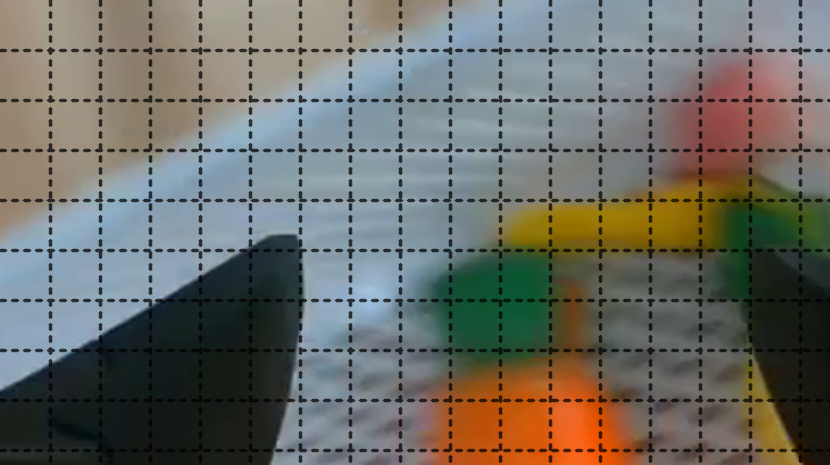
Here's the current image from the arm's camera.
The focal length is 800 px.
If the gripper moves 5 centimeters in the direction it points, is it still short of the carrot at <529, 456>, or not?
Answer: no
